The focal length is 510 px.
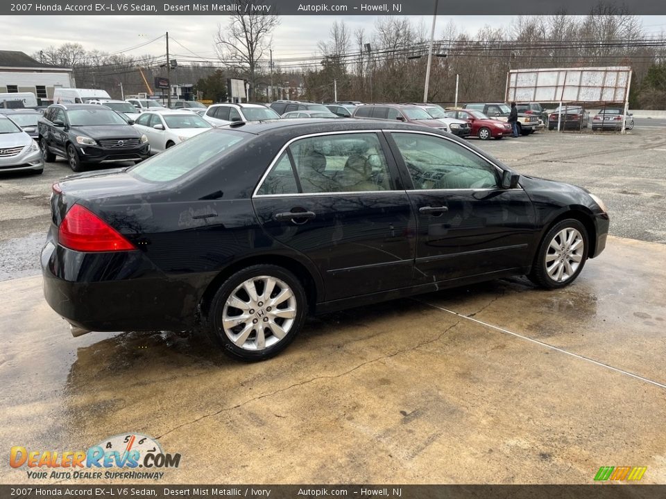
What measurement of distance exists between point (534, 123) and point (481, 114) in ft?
11.1

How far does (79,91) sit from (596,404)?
33069 mm

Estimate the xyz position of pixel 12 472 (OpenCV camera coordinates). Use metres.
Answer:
(-1.57, 1.09, 2.51)

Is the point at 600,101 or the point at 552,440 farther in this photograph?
the point at 600,101

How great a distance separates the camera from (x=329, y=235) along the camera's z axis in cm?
359

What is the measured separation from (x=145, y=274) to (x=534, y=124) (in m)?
27.8

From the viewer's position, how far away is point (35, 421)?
9.55 feet

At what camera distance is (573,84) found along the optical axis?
30.3 metres

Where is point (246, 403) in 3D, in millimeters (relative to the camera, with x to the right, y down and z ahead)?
(-519, 928, 3084)

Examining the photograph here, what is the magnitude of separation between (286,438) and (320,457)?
24cm

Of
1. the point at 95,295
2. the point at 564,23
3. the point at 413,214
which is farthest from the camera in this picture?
the point at 564,23

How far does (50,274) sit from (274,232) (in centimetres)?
140

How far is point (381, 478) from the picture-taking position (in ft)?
8.12

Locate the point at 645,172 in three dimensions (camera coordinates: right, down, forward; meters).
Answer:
(7.96, -1.95, 13.06)

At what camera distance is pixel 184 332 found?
4086 millimetres

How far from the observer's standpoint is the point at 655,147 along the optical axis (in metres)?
20.5

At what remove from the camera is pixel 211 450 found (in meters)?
2.66

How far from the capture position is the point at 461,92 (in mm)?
52188

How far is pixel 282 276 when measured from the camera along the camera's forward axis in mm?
3480

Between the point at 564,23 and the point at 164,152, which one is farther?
the point at 564,23

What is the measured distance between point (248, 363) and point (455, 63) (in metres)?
52.9

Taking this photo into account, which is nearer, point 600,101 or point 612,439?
point 612,439

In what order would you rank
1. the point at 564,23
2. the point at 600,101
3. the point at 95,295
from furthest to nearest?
the point at 564,23 → the point at 600,101 → the point at 95,295
